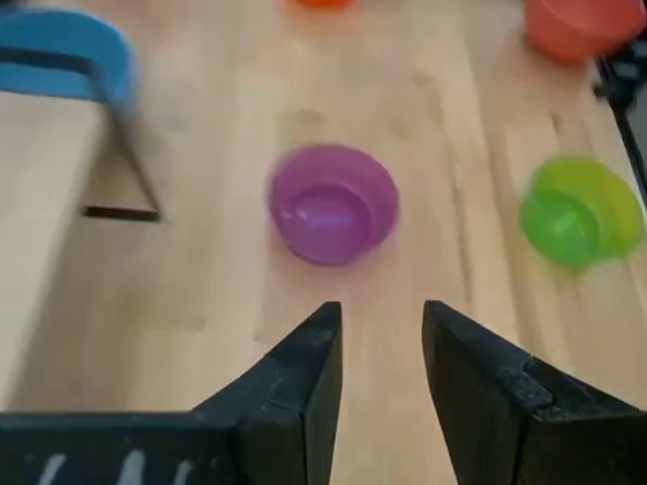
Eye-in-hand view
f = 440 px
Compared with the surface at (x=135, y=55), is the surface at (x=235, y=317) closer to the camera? Yes
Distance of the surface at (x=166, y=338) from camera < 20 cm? No
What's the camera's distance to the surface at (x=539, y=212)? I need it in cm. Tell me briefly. Depth: 44.9 cm.
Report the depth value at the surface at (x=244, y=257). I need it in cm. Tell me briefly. 39.9 cm, roughly.
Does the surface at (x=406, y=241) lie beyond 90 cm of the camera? No
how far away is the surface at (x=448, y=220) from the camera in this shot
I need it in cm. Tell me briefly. The surface at (x=448, y=220) sits about 43.7 cm away.
